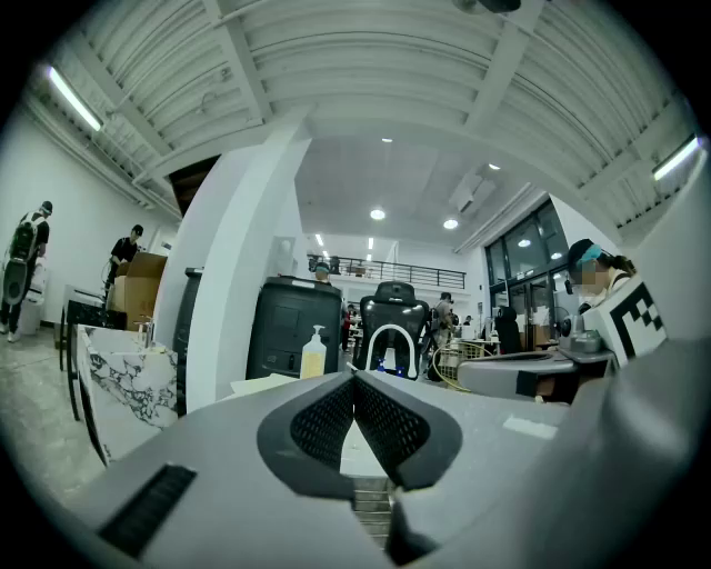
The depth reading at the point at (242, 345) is 0.76m.
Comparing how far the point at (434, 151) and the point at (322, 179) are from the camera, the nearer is the point at (434, 151).
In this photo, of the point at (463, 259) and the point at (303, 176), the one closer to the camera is the point at (303, 176).
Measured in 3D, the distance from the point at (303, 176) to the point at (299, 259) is 3.20m.
